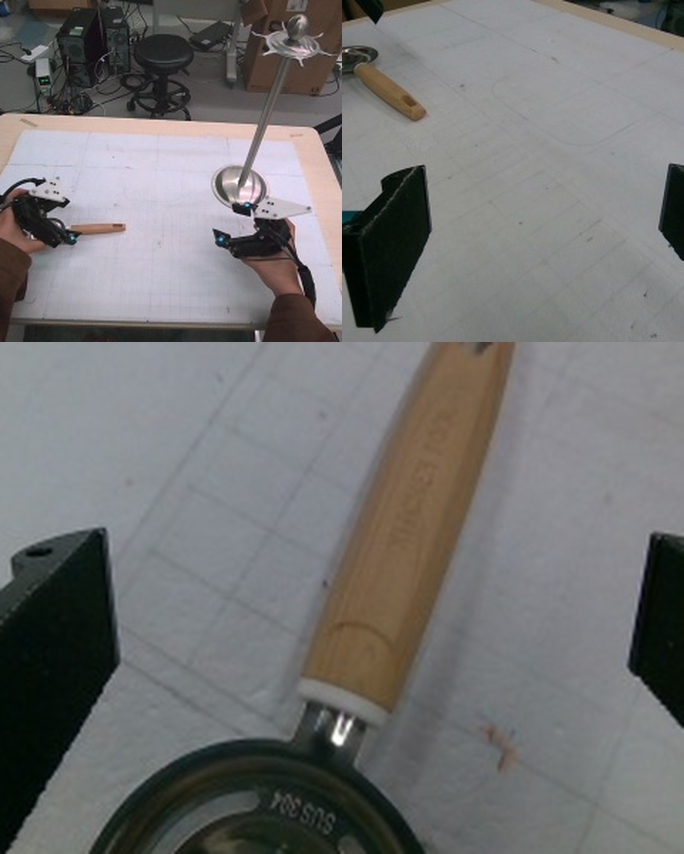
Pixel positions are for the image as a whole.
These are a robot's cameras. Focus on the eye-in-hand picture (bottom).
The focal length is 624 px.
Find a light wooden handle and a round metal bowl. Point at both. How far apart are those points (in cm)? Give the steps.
Light wooden handle: pixel (421, 492), depth ≈ 14.3 cm
Round metal bowl: pixel (258, 829), depth ≈ 12.7 cm
Offset in the image plane ≈ 7.9 cm
Depth offset = 14.3 - 12.7 = 1.6 cm
Distance = √(offset in the image plane² + depth offset²) = √(7.9² + 1.6²) = 8.1 cm
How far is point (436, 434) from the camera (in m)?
0.149
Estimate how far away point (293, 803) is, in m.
0.128
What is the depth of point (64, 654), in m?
0.082
